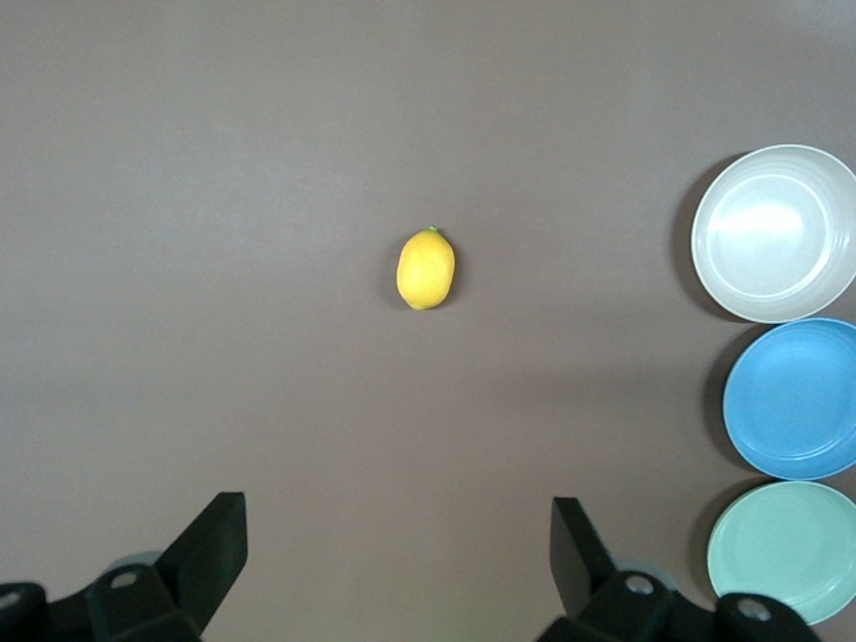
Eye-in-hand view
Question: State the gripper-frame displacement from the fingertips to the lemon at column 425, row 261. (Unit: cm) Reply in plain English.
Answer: Should be 0.3 cm to the right, 9.7 cm up and 40.3 cm forward.

